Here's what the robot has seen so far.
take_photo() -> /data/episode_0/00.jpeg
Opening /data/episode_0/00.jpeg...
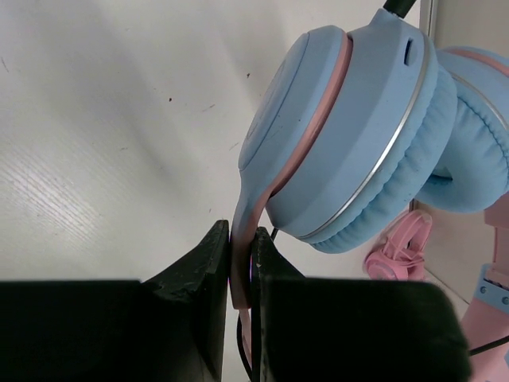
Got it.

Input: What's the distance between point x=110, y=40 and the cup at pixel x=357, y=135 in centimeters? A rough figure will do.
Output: 26
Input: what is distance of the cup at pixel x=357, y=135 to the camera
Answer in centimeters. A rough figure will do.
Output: 10
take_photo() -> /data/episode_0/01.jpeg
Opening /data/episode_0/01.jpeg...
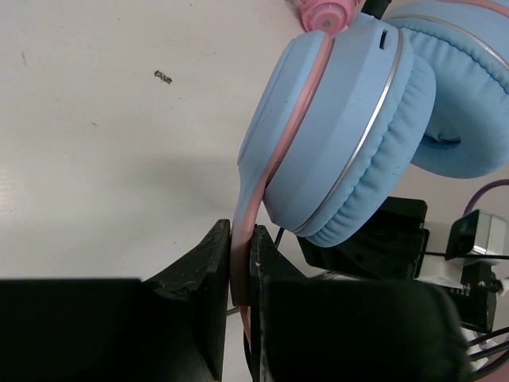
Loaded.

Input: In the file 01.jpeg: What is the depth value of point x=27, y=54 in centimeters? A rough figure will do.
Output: 36
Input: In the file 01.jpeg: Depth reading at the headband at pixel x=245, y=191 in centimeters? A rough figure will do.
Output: 12
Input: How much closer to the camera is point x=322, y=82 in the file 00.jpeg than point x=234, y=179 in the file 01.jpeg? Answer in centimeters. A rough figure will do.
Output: 45
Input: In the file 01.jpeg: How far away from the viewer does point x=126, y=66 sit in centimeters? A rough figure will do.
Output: 44
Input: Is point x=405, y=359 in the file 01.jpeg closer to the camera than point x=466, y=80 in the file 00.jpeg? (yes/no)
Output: Yes
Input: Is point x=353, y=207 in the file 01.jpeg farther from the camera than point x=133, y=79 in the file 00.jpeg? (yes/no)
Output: No
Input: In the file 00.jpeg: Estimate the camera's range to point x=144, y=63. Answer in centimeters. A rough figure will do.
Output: 29
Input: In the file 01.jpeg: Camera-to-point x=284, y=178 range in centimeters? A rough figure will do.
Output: 11
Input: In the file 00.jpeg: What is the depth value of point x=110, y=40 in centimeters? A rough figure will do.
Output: 27
